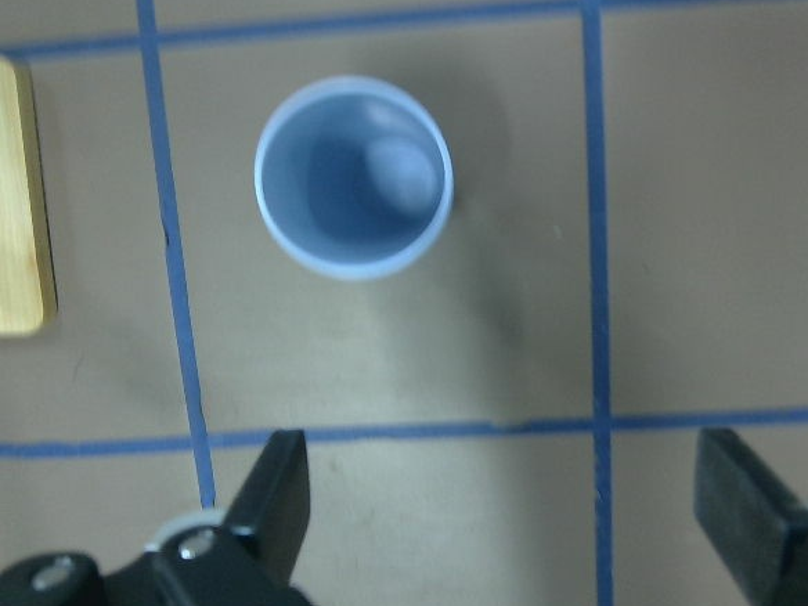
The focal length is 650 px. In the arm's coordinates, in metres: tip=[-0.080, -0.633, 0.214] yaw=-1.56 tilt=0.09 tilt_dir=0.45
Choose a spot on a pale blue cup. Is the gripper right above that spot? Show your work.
Pale blue cup: at (352, 157)
Where the gripper would land: (497, 311)
Offset right in the picture ~ -0.078 m
Offset up in the picture ~ 0.087 m
Picture right, in the arm's axes = (cos(yaw), sin(yaw)) = (cos(-1.56), sin(-1.56)) = (0.011, -1.000)
Picture up, in the arm's axes = (-sin(yaw), cos(yaw)) = (1.000, 0.011)
Move = offset right * picture right + offset up * picture up = -0.078 * (0.011, -1.000) + 0.087 * (1.000, 0.011) = (0.086, 0.079) m
Target = tip + move = (-0.080, -0.633) + (0.086, 0.079) = (0.006, -0.554) m
Distance to move = sqrt(0.086**2 + 0.079**2) = 0.117 m
Lined up (within 0.02 m)? 0.117 >= 0.02, so no
